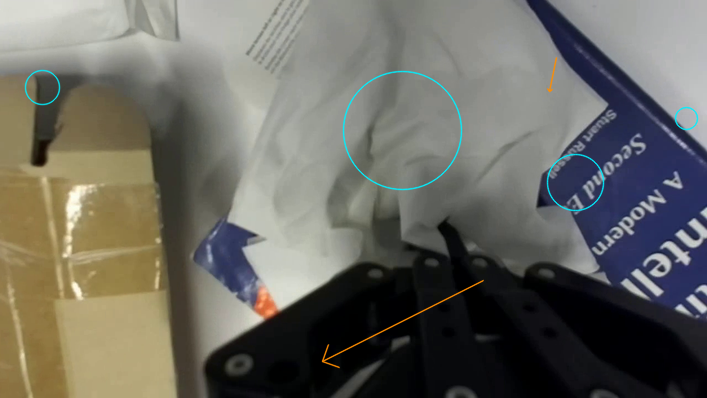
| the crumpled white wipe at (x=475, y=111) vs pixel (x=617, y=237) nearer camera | The crumpled white wipe at (x=475, y=111) |
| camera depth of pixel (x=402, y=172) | 0.150 meters |
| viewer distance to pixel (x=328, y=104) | 0.149 meters |
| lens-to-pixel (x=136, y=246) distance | 0.169 meters |
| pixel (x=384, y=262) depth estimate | 0.149 meters |
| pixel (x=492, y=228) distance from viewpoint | 0.153 meters |
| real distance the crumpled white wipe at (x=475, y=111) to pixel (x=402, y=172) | 0.035 meters |
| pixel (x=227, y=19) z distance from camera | 0.206 meters |
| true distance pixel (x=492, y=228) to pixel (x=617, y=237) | 0.067 meters |
